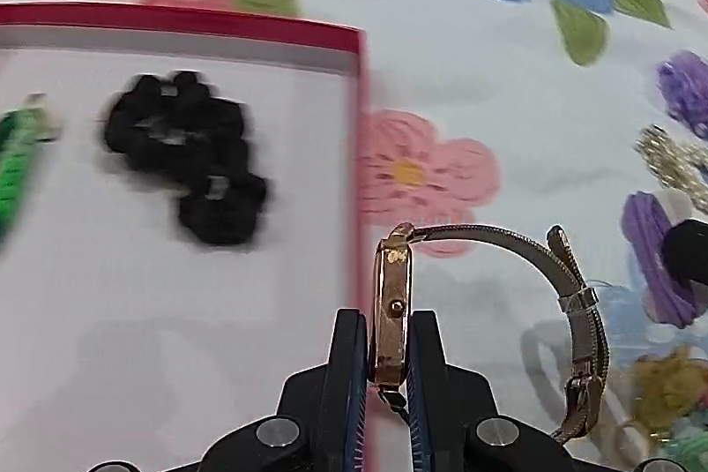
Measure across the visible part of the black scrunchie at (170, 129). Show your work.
Actual size ≈ 4.4 cm
Opposite edges: (169, 182), (243, 111)
Size in pixels = √((243 − 169)² + (182 − 111)²) = 103 px
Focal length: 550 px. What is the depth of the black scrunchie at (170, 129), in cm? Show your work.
Depth = focal length × actual size / size in pixels = 550 × 4.4 / 103 = 23.5 cm
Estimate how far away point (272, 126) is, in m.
0.252
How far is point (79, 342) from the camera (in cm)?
17.4
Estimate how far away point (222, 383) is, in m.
0.181
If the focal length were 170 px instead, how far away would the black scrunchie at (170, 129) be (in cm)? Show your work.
Depth = focal length × actual size / size in pixels = 170 × 4.4 / 103 = 7.3 cm
